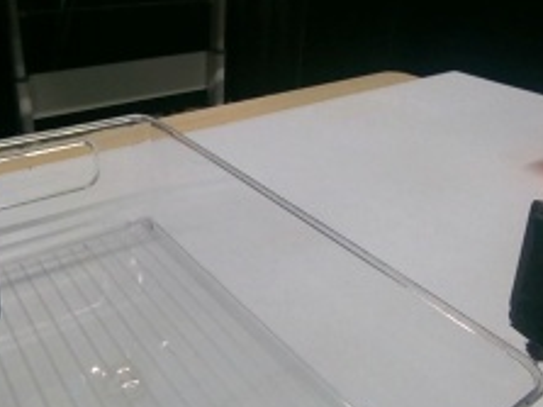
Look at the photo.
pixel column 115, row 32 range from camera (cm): 180.5
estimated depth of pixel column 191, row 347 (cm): 26.8
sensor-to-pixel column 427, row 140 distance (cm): 54.2
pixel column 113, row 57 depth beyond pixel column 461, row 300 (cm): 151.5
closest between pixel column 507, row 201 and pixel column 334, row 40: pixel column 507, row 201
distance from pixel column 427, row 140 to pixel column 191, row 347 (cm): 36.2
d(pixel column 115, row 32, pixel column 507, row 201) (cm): 166.4
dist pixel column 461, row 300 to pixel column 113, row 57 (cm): 176.0
